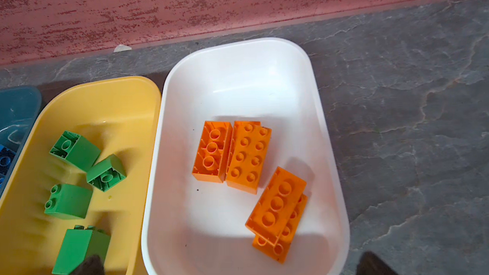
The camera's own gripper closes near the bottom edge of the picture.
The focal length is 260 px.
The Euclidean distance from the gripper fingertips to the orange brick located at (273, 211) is 0.159 m.
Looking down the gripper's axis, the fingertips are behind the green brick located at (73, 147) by 0.202 m.
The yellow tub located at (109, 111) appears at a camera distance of 0.360 m.
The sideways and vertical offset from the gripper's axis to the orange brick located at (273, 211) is 0.047 m to the right and 0.093 m down.
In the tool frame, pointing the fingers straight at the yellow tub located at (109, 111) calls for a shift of 0.158 m to the left and 0.061 m down.
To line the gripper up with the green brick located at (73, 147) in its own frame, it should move 0.178 m to the left and 0.076 m down.
